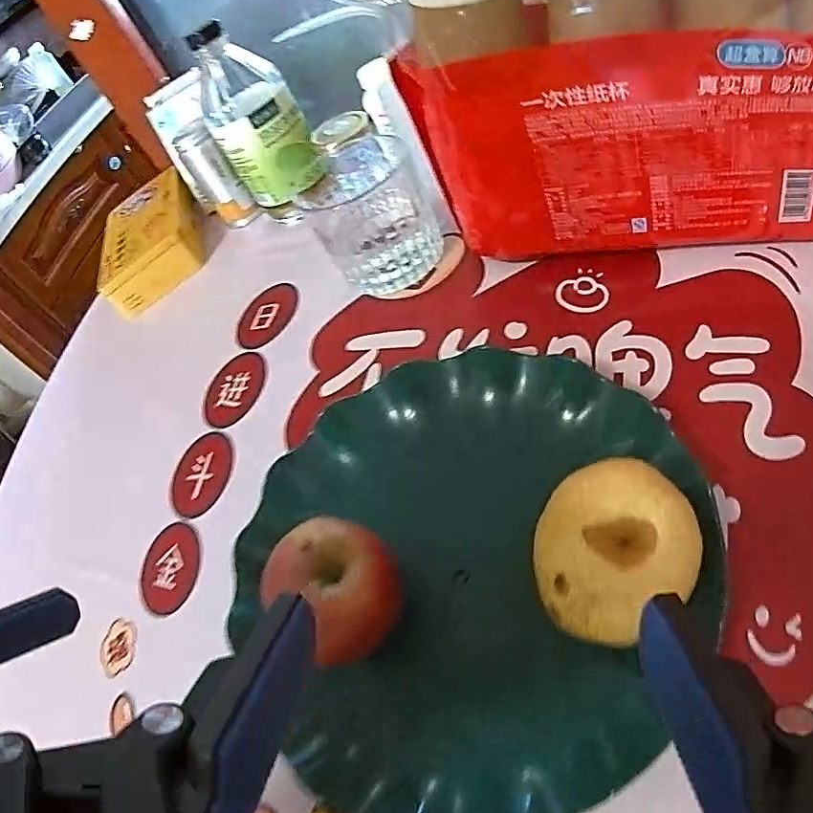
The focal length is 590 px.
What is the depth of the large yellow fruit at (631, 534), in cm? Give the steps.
Real span ≈ 6.7 cm
Endpoints: (545, 607), (680, 493)
Apparent span = √((680 - 545)² + (607 - 493)²) = 177 px
Depth = focal length × real span / apparent span = 590 × 6.7 / 177 = 22.3 cm
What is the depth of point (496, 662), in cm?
24.9
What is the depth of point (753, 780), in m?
0.065
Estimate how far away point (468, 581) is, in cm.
27.1
